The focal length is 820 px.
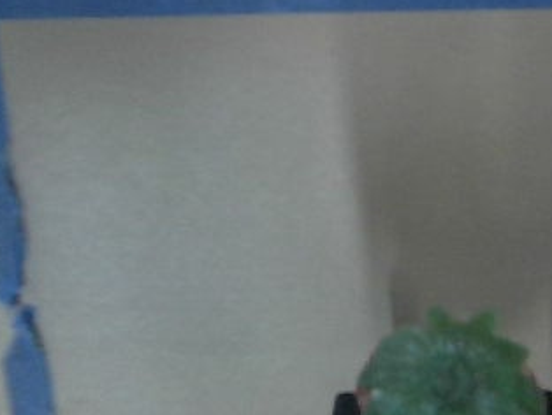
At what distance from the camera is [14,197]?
169mm

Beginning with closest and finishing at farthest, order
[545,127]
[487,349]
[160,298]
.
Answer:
[487,349] < [545,127] < [160,298]

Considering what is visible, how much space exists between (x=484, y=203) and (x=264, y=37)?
0.054 m

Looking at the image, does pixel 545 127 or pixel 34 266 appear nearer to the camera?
pixel 545 127

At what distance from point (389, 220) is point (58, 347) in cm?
7.5

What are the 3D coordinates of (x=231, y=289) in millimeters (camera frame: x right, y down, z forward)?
(-9, 17, 172)

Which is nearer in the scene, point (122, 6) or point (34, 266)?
point (122, 6)

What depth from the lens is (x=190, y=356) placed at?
0.586ft

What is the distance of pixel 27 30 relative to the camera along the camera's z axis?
0.514 feet

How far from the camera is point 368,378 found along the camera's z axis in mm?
140

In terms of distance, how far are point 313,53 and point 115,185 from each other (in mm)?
48

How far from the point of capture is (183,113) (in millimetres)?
159

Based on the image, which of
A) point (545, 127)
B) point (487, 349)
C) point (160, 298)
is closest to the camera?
point (487, 349)

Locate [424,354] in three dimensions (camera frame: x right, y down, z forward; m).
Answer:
(0.024, 0.024, 0.135)

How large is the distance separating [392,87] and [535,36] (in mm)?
28

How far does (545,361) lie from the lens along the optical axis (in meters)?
0.171

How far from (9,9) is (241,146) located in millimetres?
49

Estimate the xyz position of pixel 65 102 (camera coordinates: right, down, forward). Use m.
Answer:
(-0.040, -0.020, 0.161)

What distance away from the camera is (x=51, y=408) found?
18.7 centimetres

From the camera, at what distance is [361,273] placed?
0.168m

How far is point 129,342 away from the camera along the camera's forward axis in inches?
7.04

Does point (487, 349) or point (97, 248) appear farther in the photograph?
point (97, 248)
